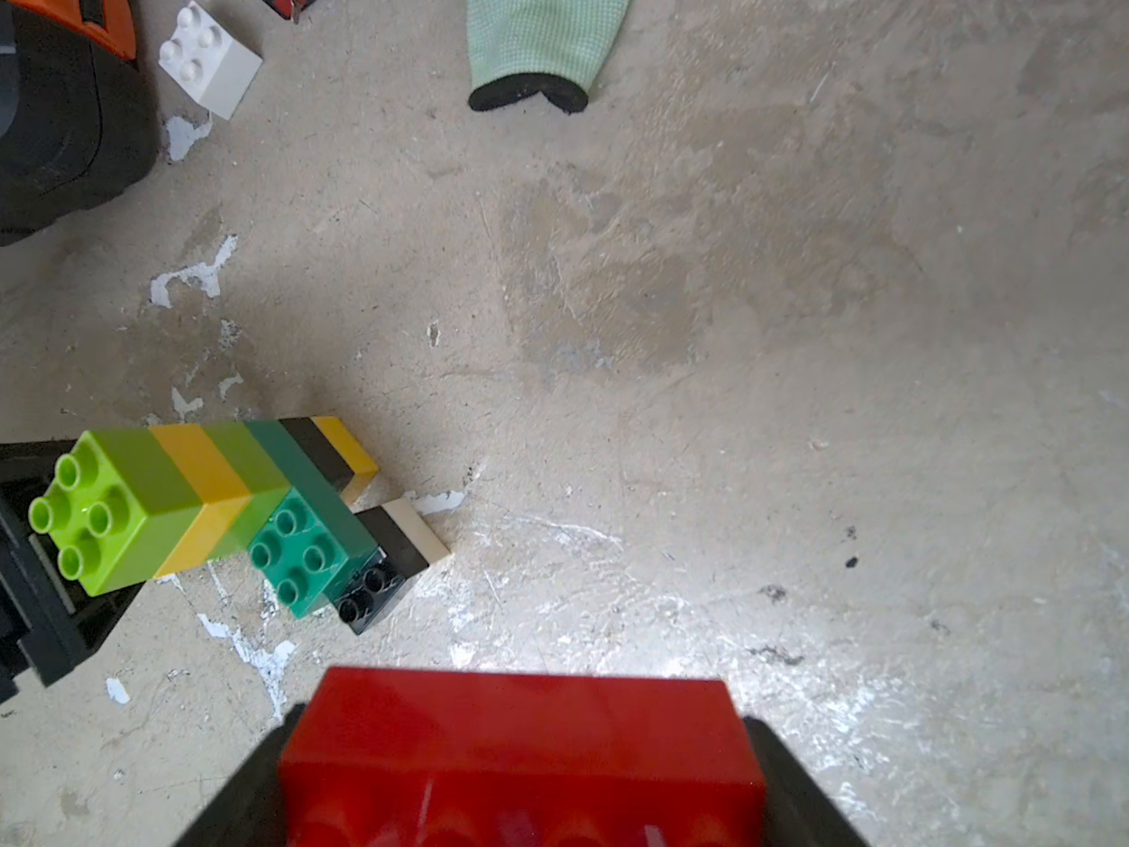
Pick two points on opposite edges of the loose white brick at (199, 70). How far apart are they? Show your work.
Real size ≈ 3.3 cm
Edge pixels: (182, 91), (231, 34)
Apparent size = √((231 - 182)² + (91 - 34)²) = 75 px
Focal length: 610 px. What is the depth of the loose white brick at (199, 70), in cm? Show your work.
Depth = focal length × real size / apparent size = 610 × 3.3 / 75 = 26.8 cm
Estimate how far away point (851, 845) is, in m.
0.062
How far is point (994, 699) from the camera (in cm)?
19.8
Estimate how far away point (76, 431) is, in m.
0.334
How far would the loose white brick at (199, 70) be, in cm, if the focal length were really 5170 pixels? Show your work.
Depth = focal length × real size / apparent size = 5170 × 3.3 / 75 = 227.5 cm
